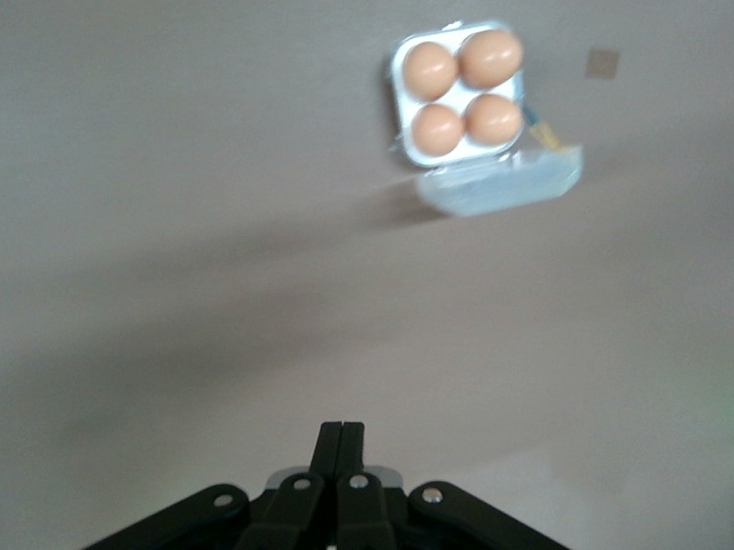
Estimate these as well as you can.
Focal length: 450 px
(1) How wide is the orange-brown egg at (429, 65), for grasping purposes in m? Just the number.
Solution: 0.039
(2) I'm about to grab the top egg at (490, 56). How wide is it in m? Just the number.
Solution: 0.045
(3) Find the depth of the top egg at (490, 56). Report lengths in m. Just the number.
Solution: 0.330
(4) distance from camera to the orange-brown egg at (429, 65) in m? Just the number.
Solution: 0.330
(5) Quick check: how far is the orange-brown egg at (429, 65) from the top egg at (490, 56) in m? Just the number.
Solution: 0.046
